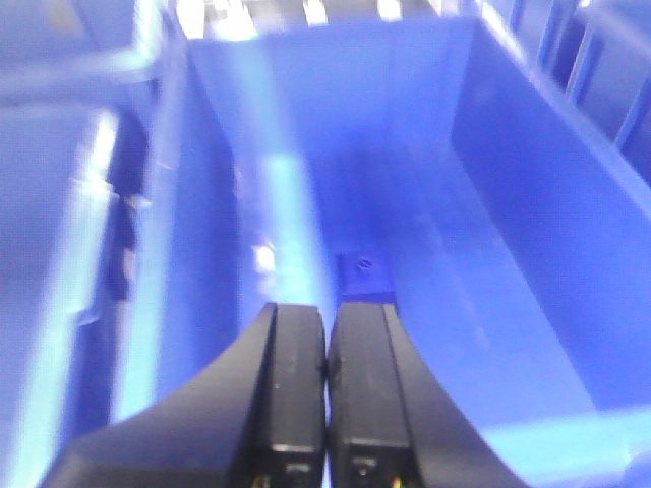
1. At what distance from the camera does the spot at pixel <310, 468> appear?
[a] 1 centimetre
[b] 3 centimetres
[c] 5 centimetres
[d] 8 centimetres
d
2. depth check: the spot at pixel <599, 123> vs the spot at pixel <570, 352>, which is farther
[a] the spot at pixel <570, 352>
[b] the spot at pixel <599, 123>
b
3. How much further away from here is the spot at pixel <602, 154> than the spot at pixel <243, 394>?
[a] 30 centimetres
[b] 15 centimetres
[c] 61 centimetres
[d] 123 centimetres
a
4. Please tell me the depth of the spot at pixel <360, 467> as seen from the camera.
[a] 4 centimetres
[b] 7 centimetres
b
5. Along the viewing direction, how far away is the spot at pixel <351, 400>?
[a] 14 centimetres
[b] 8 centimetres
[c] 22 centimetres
b
